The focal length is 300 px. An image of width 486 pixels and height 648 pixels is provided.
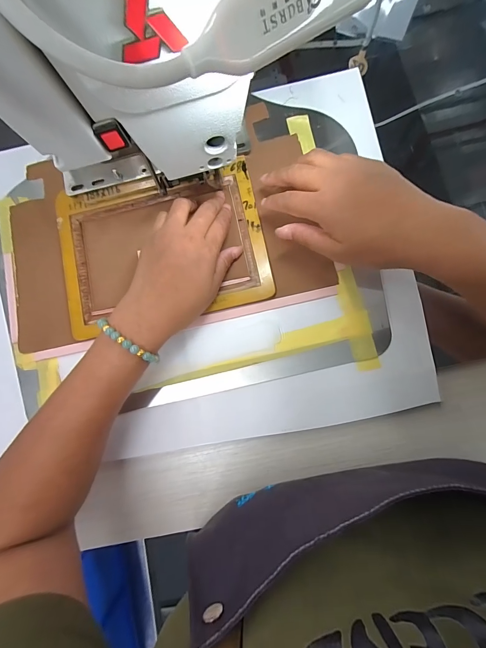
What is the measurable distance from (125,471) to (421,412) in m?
0.323

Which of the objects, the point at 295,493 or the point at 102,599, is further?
the point at 102,599

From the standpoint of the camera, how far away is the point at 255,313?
0.328 meters

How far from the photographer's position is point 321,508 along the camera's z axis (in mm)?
197

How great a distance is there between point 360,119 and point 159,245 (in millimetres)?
275

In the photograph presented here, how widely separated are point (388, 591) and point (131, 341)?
240 mm

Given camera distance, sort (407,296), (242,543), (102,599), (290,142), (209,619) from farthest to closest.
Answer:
(102,599), (290,142), (407,296), (242,543), (209,619)

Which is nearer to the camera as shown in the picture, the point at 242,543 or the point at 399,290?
the point at 242,543

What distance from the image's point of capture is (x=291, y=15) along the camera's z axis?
140mm

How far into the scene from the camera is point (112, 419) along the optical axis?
0.906 ft

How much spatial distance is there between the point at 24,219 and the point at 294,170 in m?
0.327

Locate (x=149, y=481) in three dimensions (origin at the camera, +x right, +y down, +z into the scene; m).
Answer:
(-0.101, 0.170, 0.327)

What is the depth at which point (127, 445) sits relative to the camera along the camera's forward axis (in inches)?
12.52

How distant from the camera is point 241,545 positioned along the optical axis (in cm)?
20.3

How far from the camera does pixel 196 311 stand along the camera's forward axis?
0.295 metres

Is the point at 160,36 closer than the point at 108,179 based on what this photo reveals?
Yes

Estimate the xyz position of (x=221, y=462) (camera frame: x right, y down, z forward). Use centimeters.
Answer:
(-2.3, 14.8, 32.4)

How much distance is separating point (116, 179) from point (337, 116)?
10.42 inches

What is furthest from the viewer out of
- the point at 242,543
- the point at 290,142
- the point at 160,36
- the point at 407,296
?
the point at 290,142

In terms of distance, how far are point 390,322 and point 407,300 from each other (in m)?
0.029

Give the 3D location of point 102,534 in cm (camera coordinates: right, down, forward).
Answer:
(-14.7, 22.0, 31.5)

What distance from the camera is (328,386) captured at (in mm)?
314

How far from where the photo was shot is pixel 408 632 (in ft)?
0.500
